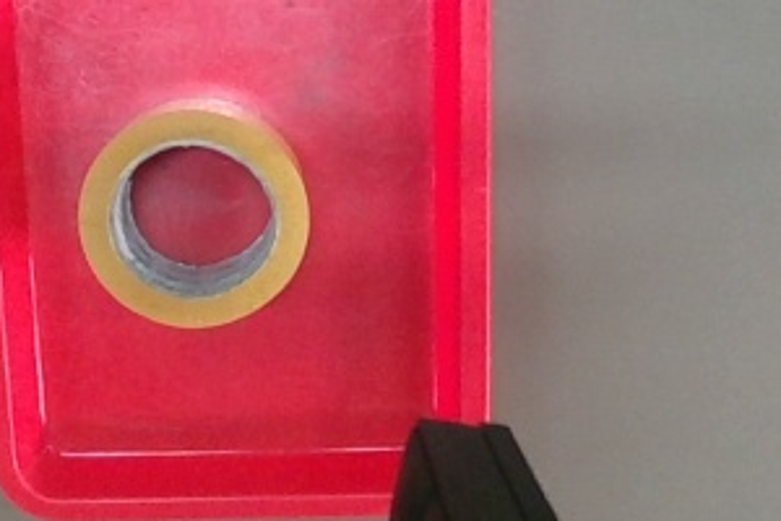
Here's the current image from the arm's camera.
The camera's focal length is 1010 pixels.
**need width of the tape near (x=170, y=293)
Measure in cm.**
11.3 cm

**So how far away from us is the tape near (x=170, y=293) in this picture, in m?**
0.504 m

